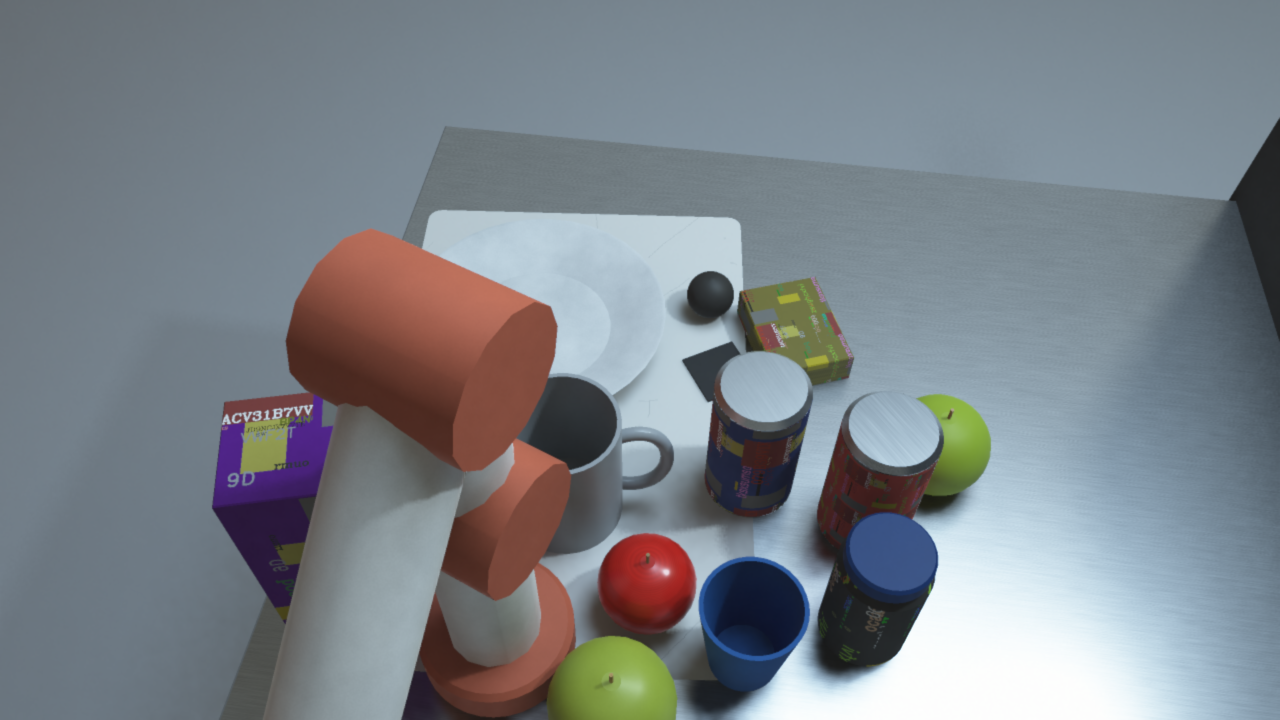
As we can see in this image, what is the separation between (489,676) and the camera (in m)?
0.660

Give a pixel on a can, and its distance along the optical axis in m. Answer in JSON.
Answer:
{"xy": [756, 432], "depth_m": 0.679}

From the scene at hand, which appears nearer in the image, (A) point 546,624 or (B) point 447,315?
(B) point 447,315

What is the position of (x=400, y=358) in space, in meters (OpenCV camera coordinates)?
(-0.095, -0.001, 0.414)

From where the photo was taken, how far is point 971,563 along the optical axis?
2.462 feet

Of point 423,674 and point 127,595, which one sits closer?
point 423,674

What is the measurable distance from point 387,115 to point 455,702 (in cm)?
159.4

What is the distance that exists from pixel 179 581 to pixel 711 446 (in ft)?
3.326

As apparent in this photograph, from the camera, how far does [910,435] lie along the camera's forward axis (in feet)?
2.202

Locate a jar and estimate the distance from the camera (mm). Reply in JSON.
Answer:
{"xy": [877, 588], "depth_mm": 618}

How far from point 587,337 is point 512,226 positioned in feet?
0.430

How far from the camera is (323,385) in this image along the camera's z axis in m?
0.438

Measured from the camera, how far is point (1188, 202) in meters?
0.982

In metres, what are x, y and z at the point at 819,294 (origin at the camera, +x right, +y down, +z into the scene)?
(0.149, -0.055, 0.869)

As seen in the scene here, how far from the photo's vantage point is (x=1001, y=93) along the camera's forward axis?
210.8 centimetres

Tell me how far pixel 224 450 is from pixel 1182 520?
66.5cm

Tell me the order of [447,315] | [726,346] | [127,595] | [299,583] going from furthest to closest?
[127,595] → [726,346] → [299,583] → [447,315]

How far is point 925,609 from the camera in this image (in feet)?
2.390

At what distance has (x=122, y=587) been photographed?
1.434 meters
